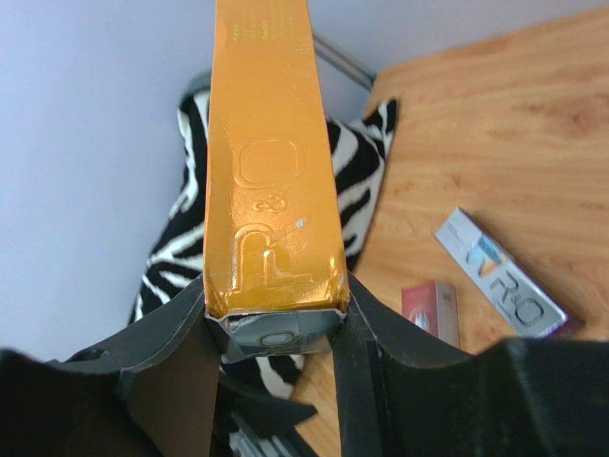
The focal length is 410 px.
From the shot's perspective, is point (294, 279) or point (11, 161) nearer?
point (294, 279)

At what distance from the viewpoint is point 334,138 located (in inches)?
27.68

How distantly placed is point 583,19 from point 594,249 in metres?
0.305

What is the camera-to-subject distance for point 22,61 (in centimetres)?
58.8

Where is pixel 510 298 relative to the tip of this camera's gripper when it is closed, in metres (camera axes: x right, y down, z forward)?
(0.228, 0.057, 0.297)

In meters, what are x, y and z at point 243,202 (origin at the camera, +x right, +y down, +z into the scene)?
(-0.018, -0.007, 0.118)

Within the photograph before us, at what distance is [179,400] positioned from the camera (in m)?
0.073

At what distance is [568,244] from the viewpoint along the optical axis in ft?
1.502

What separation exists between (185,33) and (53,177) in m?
0.332

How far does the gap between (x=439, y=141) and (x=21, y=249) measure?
69.0 cm

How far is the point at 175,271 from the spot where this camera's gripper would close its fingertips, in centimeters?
52.7

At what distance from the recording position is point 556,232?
0.473m

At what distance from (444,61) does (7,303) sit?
83.1 centimetres

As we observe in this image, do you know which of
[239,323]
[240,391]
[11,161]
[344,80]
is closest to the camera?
[239,323]

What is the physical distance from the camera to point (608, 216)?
43.8 centimetres

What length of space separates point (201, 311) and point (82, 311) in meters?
0.694

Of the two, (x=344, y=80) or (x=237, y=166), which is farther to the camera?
(x=344, y=80)

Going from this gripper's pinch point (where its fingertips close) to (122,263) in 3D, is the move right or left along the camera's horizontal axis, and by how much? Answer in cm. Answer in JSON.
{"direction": "left", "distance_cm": 31.0}

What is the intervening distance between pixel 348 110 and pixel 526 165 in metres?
0.442

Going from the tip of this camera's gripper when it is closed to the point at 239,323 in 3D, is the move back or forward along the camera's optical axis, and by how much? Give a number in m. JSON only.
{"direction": "back", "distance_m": 0.041}

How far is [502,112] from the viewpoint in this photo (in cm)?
58.5

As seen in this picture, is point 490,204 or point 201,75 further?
point 201,75

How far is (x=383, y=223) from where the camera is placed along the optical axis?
2.286ft

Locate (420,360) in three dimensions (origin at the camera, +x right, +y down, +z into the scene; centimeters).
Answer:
(1.9, 2.1, 6.8)

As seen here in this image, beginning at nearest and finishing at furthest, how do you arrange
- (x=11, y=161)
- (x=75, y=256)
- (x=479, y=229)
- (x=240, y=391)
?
(x=240, y=391), (x=479, y=229), (x=11, y=161), (x=75, y=256)

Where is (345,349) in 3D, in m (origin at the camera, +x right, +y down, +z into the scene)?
(0.010, 0.029, 0.099)

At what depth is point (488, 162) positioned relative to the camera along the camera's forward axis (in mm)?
574
